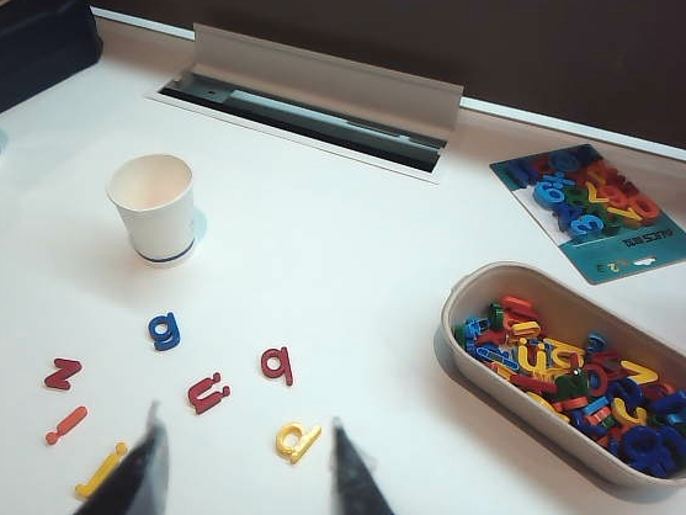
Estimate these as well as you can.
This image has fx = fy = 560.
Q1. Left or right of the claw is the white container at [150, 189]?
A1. left

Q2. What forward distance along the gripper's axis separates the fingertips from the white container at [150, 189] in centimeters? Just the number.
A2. 39.2

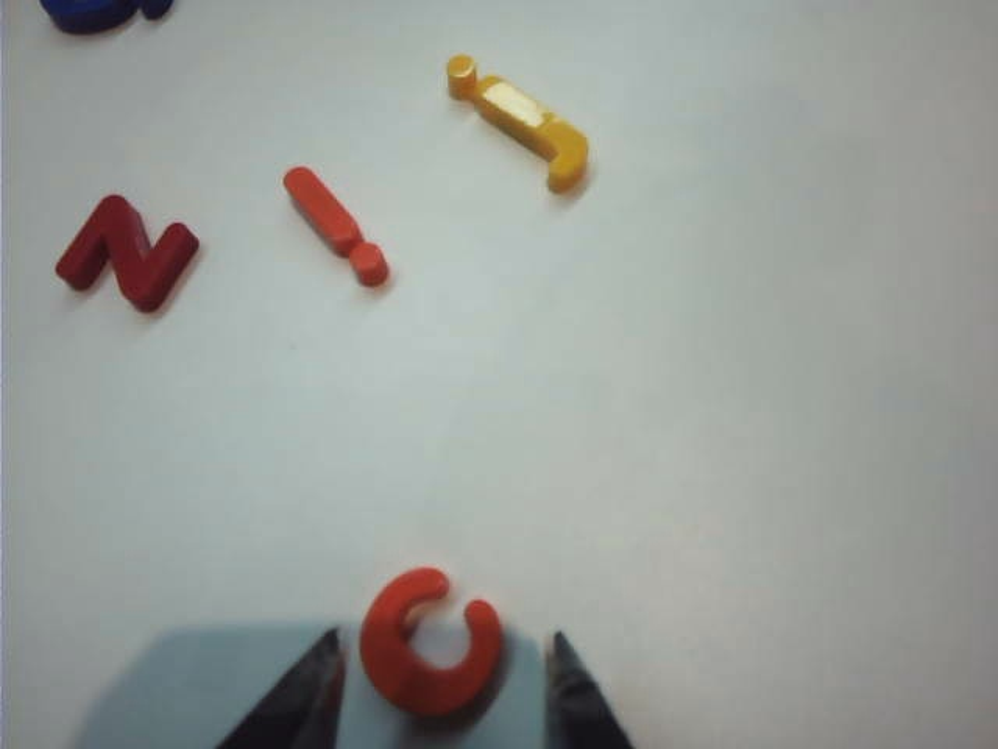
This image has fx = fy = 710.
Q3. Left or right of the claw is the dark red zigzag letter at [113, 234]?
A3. left

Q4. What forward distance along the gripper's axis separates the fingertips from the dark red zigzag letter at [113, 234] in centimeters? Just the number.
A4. 8.1

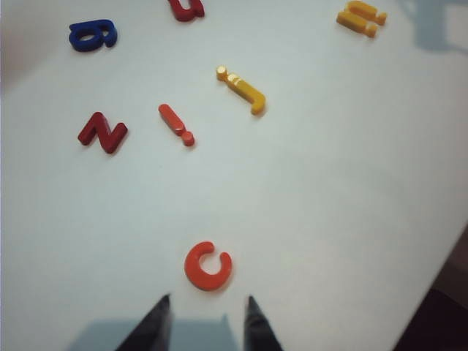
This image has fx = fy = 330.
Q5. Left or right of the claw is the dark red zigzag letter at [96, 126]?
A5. left

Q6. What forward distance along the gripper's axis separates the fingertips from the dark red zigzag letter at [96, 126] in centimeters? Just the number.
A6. 12.6

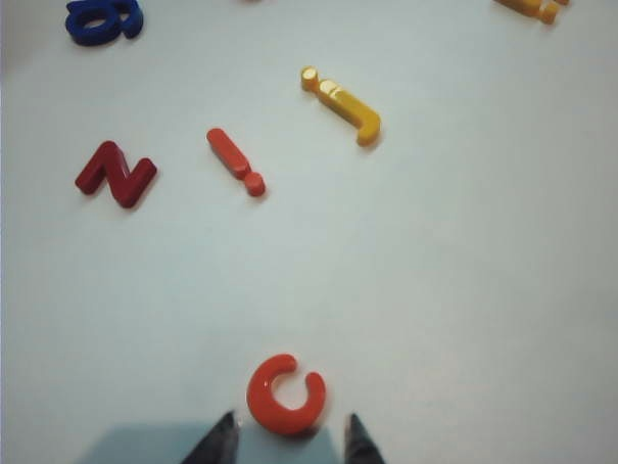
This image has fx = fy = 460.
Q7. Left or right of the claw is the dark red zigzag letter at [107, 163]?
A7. left

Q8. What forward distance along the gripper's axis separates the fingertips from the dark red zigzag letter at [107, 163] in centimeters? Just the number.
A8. 10.1

